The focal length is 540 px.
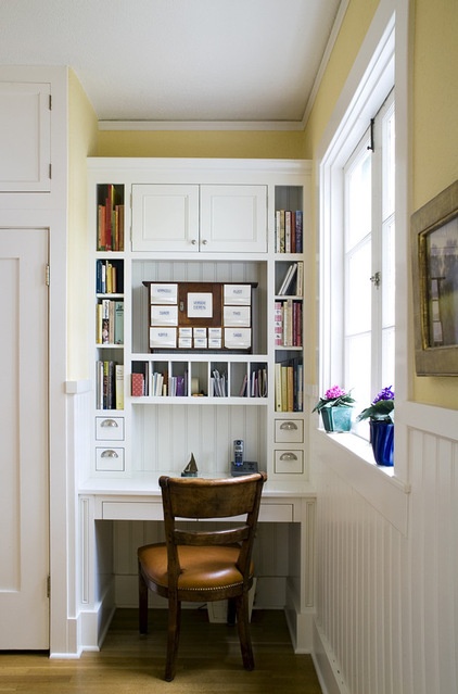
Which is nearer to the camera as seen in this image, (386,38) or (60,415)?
(386,38)

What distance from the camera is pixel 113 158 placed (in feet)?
9.20

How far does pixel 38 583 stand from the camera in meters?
2.51

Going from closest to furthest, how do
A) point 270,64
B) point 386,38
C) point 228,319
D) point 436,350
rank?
point 436,350
point 386,38
point 270,64
point 228,319

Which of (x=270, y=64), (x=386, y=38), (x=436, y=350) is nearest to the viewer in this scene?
(x=436, y=350)

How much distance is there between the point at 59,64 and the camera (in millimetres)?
2455

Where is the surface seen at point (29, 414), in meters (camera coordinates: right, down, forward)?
(-0.93, 0.31, 2.51)

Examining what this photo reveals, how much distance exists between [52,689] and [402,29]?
2.68m

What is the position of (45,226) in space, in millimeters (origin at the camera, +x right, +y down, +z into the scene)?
(-852, -558, 2488)

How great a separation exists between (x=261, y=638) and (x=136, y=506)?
3.08 feet

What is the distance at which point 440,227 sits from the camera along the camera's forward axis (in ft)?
3.51

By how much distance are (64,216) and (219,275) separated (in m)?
0.93

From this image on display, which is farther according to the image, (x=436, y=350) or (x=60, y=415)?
(x=60, y=415)

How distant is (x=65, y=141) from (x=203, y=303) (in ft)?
3.37

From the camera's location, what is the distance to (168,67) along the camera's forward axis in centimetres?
246

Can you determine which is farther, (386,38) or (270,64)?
(270,64)

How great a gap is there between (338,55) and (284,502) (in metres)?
1.96

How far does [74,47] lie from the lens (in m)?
2.31

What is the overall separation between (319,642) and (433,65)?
2.27 metres

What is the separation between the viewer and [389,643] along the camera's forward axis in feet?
4.69

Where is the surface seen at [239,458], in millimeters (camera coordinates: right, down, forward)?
(56, 604, 2900)

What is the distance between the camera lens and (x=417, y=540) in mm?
1219

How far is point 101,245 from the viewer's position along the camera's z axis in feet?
9.27
